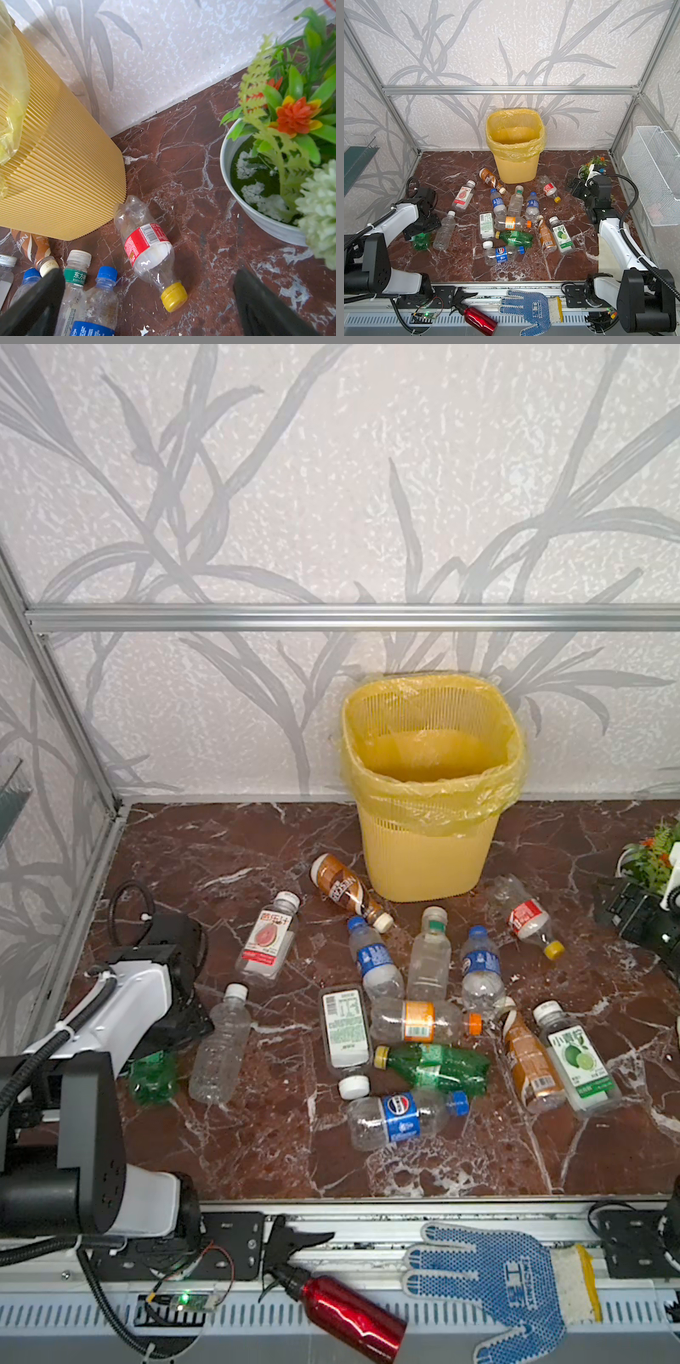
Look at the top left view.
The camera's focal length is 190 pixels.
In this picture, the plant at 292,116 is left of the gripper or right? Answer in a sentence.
Relative to the end effector, the plant at 292,116 falls on the right.

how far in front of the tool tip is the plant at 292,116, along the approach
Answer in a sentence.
Measured along the approach axis, the fingertips are short of the plant at 292,116 by 62 mm.

